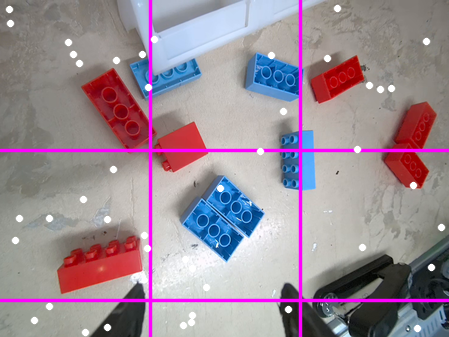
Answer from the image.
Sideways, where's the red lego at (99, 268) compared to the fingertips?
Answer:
Estimate: 9.4 cm left.
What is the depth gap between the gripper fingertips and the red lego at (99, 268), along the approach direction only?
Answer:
Something like 6.1 cm.
